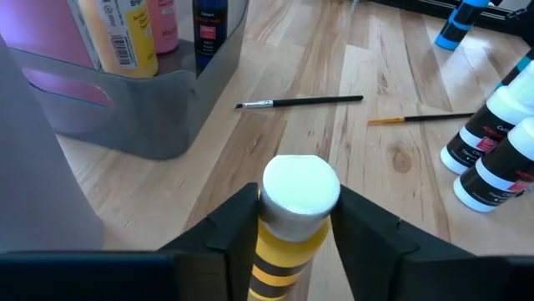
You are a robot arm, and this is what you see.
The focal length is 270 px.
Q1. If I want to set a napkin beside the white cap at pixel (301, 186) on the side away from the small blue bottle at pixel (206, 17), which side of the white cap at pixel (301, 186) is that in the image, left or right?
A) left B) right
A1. B)

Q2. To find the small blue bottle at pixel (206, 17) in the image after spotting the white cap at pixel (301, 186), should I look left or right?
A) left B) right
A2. A)

